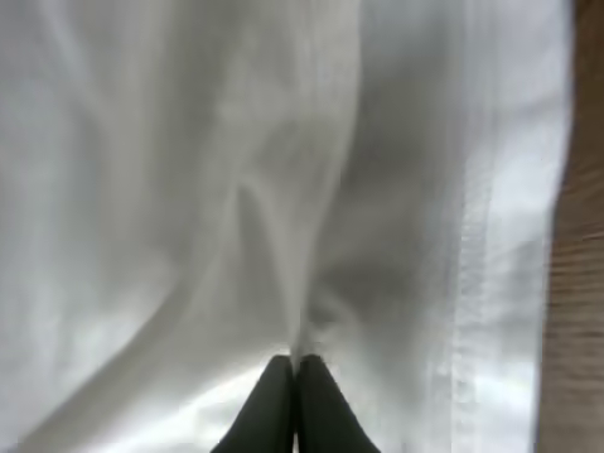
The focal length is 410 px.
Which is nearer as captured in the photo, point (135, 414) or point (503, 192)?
point (503, 192)

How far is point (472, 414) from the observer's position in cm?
10.5

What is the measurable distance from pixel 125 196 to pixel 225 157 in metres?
0.04

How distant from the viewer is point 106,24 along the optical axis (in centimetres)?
12.5

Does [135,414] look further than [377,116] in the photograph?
Yes

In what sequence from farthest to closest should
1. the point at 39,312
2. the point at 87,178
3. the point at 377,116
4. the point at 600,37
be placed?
the point at 39,312 → the point at 87,178 → the point at 377,116 → the point at 600,37

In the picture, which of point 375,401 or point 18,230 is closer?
point 375,401

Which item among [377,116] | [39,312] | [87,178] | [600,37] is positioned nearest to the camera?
[600,37]

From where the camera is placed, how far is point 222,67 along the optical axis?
114 millimetres

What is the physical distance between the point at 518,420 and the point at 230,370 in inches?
3.21

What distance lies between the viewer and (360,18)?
0.10 meters

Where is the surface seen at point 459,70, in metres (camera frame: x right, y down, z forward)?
(0.036, -0.035, 0.093)

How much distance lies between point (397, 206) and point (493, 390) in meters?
0.05

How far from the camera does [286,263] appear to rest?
0.12m

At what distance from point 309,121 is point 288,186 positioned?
18mm

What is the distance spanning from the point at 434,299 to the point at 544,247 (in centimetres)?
2.8

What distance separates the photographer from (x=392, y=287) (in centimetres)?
10.7

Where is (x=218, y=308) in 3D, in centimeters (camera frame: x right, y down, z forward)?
(-2.6, 2.6, 12.9)

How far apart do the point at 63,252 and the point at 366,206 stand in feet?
0.39

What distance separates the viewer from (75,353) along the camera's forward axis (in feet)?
0.52

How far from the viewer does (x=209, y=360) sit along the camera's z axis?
132 millimetres

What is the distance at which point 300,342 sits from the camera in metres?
0.12

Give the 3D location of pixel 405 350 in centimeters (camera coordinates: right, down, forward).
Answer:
(2.7, 3.3, 10.9)
